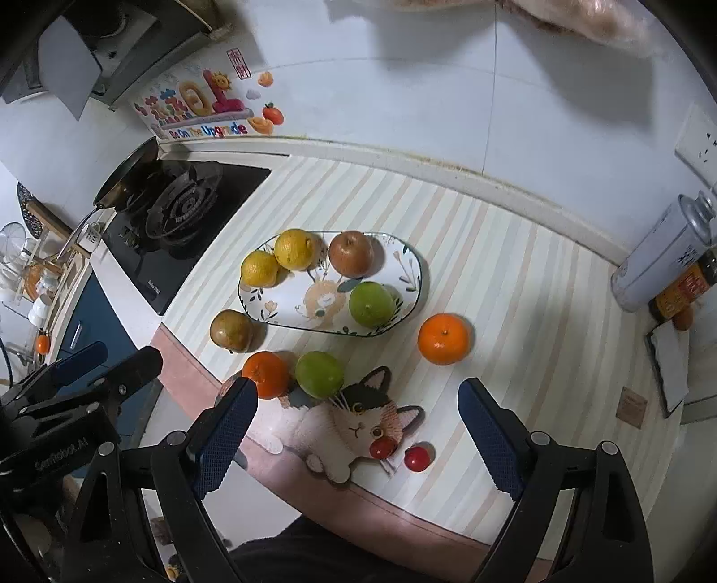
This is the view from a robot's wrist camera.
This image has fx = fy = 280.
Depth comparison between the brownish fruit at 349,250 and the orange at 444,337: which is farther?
The brownish fruit.
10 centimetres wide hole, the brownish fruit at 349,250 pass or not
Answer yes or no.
Yes.
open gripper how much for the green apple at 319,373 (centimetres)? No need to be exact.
6 centimetres.
